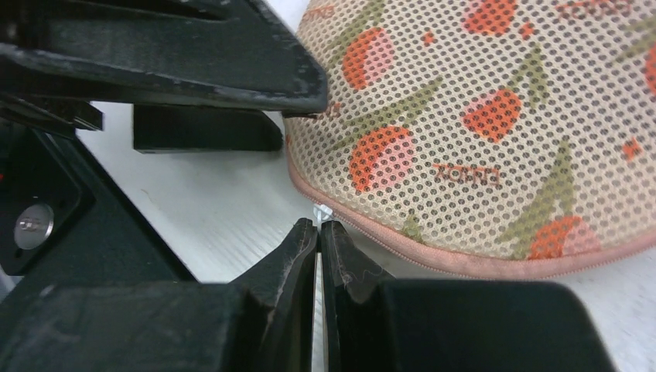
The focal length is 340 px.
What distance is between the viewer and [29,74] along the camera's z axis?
0.245 ft

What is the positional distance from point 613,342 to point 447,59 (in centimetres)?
13.2

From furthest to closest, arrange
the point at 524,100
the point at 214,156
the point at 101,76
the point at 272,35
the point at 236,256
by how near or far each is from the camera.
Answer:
the point at 214,156
the point at 236,256
the point at 524,100
the point at 272,35
the point at 101,76

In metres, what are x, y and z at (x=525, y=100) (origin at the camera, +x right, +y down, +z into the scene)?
(0.075, -0.032, 0.125)

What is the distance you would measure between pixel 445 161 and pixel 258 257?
108mm

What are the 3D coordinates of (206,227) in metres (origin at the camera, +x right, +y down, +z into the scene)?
(-0.068, 0.024, 0.193)

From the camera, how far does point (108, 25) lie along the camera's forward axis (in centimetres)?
8.3

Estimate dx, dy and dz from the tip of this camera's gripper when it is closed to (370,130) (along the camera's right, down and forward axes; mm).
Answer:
(21, -40, -16)

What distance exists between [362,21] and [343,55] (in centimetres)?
1.9

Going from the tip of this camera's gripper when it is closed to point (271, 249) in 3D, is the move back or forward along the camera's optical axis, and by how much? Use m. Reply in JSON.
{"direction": "forward", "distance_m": 0.030}

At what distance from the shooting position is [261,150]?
0.19 metres

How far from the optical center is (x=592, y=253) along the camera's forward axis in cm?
11.3

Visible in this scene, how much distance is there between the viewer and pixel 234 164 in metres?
0.20

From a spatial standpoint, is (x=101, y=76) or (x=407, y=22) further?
(x=407, y=22)

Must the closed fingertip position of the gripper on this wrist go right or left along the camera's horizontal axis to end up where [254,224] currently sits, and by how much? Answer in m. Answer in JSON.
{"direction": "left", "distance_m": 0.036}

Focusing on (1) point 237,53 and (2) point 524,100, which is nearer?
(1) point 237,53

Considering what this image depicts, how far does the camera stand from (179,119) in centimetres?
17.8

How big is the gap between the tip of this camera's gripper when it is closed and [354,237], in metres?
0.03

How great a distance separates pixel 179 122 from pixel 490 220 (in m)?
0.15

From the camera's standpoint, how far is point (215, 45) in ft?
0.30

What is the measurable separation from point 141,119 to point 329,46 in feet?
0.34

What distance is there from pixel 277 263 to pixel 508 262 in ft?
0.27

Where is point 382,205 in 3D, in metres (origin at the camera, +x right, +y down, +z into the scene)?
(0.021, 0.008, 0.126)

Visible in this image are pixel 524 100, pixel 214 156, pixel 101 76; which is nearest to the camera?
pixel 101 76

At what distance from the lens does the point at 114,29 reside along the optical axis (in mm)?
83

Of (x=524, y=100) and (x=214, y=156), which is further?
(x=214, y=156)

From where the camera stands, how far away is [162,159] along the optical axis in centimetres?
21.5
